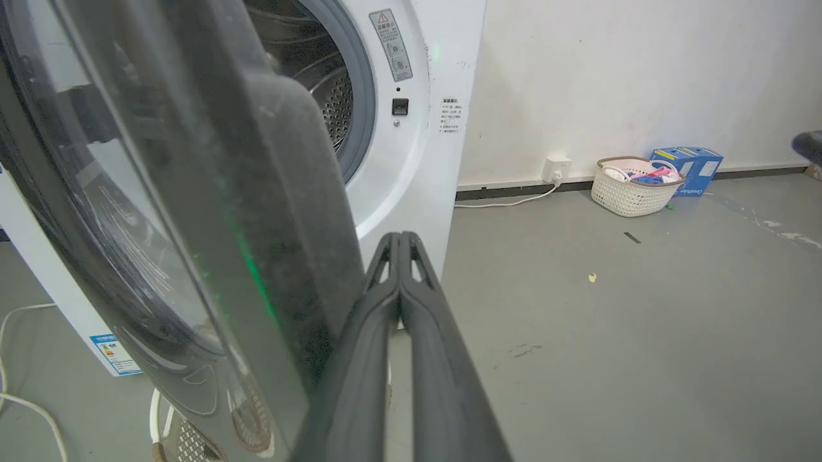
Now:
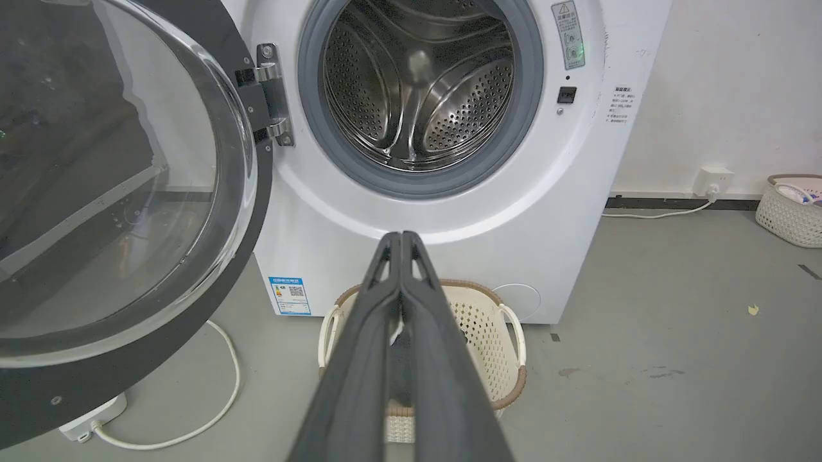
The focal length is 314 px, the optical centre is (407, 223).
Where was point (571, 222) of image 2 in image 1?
[425, 229]
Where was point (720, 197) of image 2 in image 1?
[563, 181]
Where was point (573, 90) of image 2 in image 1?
[405, 101]
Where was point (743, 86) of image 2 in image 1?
[572, 86]
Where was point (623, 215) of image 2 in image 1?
[489, 205]
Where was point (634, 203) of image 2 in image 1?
[497, 193]
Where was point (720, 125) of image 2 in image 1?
[557, 120]
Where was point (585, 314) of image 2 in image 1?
[459, 306]
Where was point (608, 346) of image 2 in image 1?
[478, 335]
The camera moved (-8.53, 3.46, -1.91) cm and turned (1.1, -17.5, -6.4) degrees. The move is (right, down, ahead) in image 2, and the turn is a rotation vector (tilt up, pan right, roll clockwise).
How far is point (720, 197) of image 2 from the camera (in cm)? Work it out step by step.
In image 1: (563, 181)
Lens distortion: too large to triangulate
Depth by eye: about 102.6 cm
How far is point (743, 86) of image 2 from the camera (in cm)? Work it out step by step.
In image 1: (572, 86)
Lens distortion: too large to triangulate
Depth by eye: about 85.5 cm
